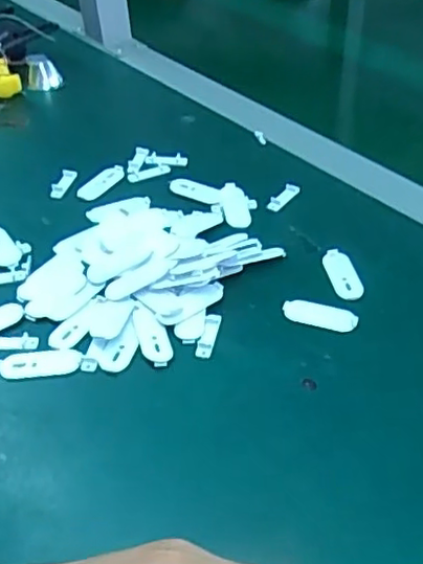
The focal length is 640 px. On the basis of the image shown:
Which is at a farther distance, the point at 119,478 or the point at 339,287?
the point at 339,287

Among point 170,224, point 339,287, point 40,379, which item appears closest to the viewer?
point 40,379

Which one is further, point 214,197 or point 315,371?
point 214,197

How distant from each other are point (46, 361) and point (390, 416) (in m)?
0.217

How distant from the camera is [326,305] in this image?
1.464 ft

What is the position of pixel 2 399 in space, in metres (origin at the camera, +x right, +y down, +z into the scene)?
(-0.125, 0.071, 0.403)

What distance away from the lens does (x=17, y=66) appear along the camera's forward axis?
0.705 meters

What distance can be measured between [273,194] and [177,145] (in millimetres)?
119

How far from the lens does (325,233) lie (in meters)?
0.502

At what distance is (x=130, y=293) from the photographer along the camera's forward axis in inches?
17.89

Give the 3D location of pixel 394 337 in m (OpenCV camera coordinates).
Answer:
(0.123, 0.037, 0.423)

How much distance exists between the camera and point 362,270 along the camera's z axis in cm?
46.3

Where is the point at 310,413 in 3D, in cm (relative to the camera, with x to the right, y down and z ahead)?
(6.0, 7.9, 38.2)

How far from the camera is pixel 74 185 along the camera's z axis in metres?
0.562

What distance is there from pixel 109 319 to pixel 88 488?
11.7 centimetres

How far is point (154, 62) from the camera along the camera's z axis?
2.518ft

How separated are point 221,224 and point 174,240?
48 mm

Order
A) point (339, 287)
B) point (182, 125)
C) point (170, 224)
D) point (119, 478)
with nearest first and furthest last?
point (119, 478), point (339, 287), point (170, 224), point (182, 125)

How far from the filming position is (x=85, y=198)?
1.828 ft

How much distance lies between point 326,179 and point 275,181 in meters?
0.047

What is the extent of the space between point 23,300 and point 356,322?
0.228 meters

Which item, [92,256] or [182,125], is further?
[182,125]

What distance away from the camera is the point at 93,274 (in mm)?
471
